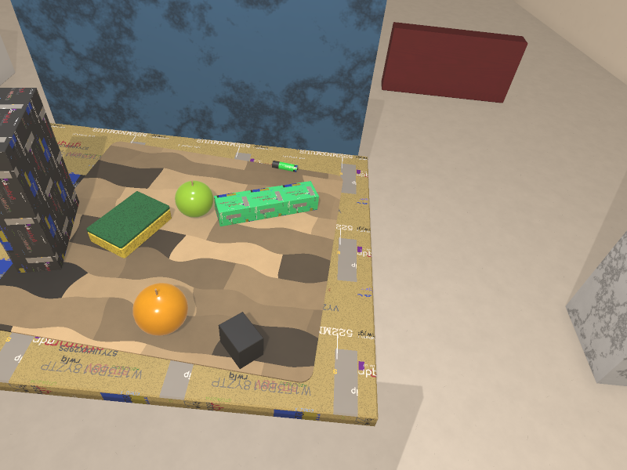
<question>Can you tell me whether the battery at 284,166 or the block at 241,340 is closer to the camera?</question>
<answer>The block</answer>
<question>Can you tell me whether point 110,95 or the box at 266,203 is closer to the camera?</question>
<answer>The box at 266,203</answer>
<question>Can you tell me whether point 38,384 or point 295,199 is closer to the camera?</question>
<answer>Point 38,384</answer>
